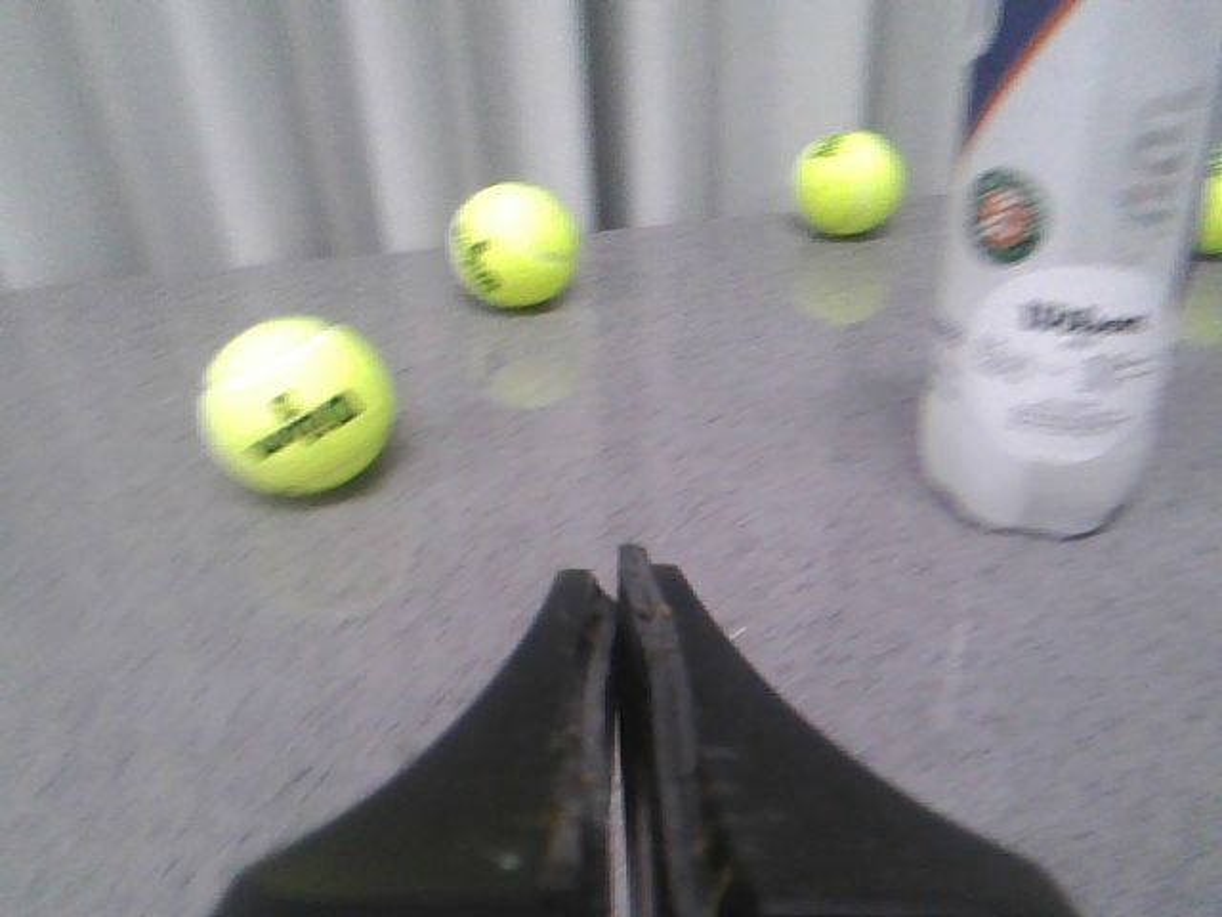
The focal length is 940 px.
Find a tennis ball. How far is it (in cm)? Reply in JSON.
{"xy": [294, 411], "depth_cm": 32.1}
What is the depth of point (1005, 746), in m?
0.250
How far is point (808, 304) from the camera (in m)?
0.514
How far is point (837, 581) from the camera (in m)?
0.309
